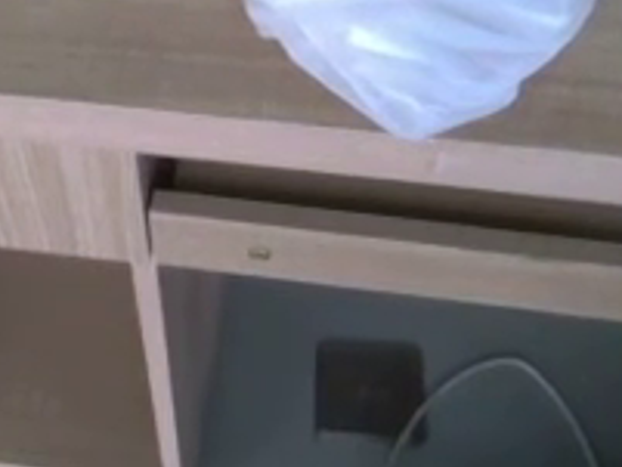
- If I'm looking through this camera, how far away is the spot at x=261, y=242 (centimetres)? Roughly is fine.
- I'd say 47 centimetres.
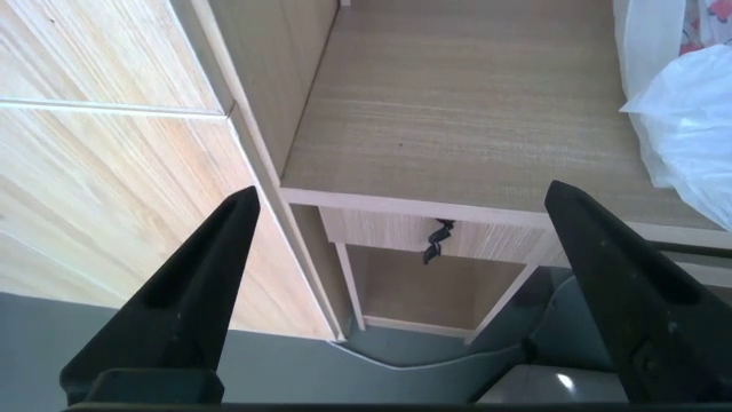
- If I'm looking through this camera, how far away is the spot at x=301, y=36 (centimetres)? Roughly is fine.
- I'd say 38 centimetres.
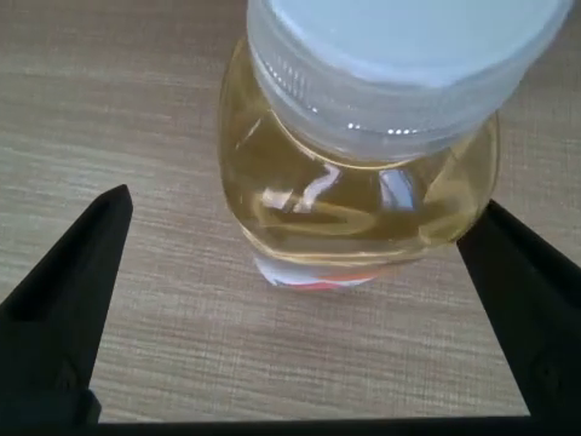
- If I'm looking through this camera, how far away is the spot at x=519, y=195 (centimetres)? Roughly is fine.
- I'd say 23 centimetres.
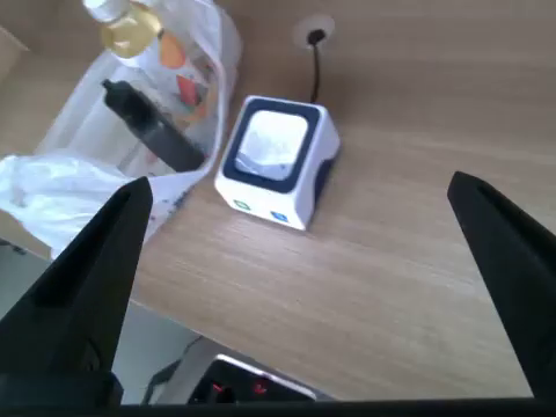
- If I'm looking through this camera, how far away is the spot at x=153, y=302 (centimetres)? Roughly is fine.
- I'd say 40 centimetres.
